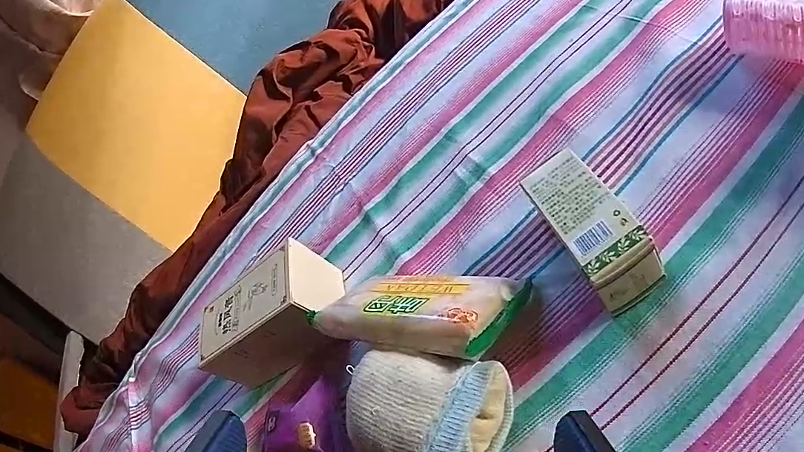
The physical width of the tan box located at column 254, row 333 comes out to 6.7 centimetres.
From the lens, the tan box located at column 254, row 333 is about 26.0 centimetres away.
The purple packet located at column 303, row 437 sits 22.3 centimetres from the camera.
